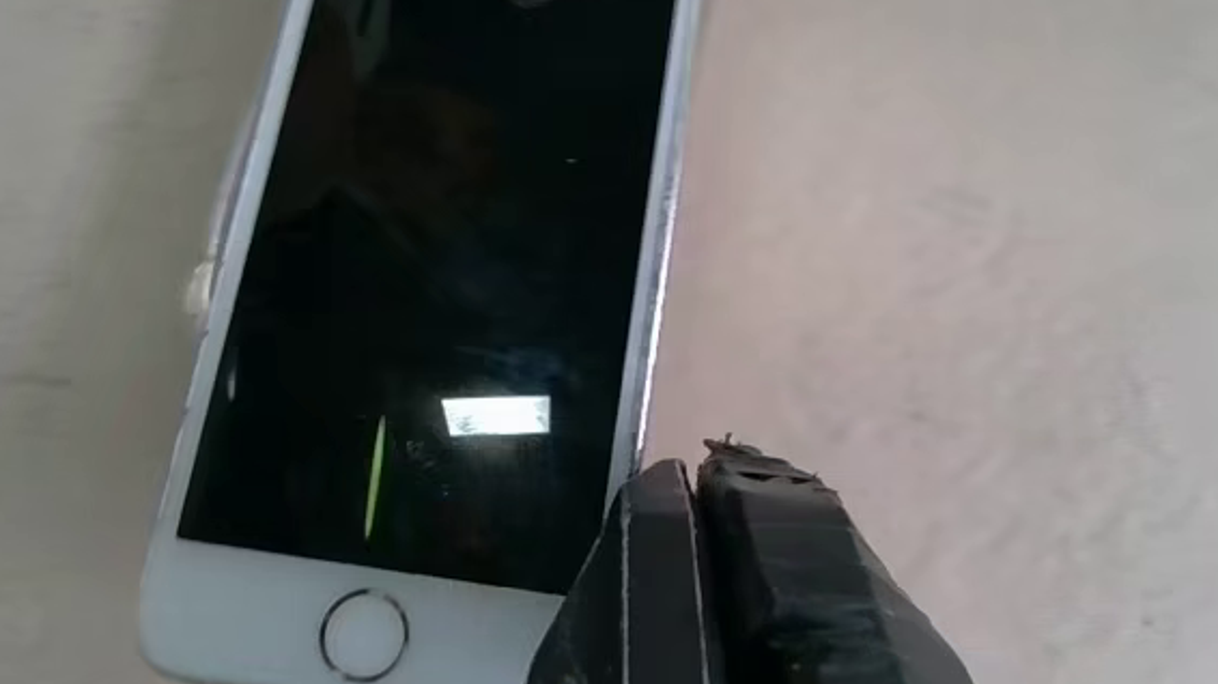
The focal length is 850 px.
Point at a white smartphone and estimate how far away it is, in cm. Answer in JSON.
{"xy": [409, 442], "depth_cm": 9.7}
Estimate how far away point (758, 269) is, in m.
0.117
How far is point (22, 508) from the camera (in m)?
0.109
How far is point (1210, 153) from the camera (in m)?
0.117
